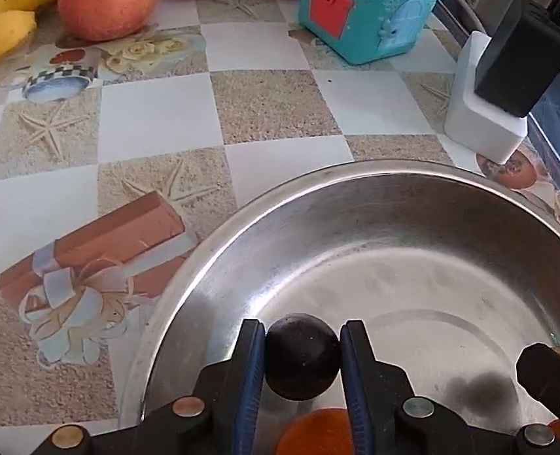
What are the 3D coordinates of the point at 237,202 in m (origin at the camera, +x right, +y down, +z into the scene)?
(-0.020, -0.012, 0.189)

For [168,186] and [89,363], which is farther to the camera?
[168,186]

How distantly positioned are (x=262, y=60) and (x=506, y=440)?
242 mm

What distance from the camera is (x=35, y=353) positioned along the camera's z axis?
0.462 feet

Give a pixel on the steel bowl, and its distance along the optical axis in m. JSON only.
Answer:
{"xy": [356, 216], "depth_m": 0.174}

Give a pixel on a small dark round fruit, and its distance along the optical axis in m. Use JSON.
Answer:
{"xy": [302, 367], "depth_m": 0.116}

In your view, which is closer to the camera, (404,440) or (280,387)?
(404,440)

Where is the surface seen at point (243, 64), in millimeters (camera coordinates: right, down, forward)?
(-24, -103, 240)

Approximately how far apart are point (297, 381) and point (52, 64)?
24.7cm

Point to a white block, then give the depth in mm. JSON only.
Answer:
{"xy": [483, 119], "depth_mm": 215}

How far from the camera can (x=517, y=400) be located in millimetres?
156

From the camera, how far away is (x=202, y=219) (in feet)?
0.598

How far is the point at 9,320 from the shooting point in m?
0.144

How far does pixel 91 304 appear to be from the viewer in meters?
0.155

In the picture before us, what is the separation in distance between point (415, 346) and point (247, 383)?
0.103 meters

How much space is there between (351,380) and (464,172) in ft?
0.412

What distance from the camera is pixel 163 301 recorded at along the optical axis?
130 millimetres

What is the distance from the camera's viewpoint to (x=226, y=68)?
0.772 feet

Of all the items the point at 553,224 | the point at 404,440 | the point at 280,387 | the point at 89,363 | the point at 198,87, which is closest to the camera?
the point at 404,440

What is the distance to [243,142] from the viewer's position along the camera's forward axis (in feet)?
0.678
